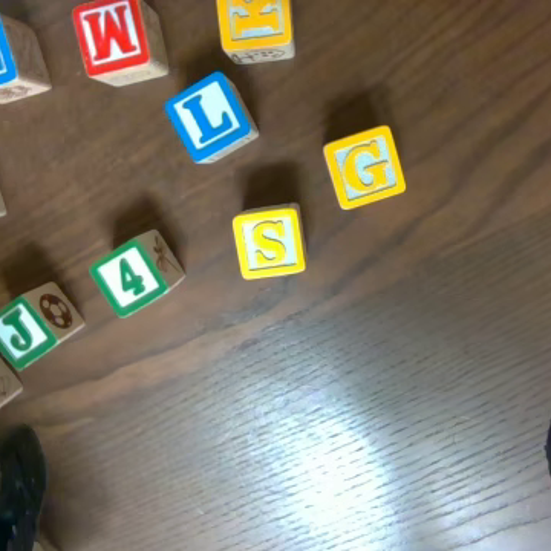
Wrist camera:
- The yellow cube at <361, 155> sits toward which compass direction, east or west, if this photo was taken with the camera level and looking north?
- East
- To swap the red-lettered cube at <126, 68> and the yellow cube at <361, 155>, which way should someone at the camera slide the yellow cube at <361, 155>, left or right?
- Left
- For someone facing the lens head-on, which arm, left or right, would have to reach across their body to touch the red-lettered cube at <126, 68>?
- Left
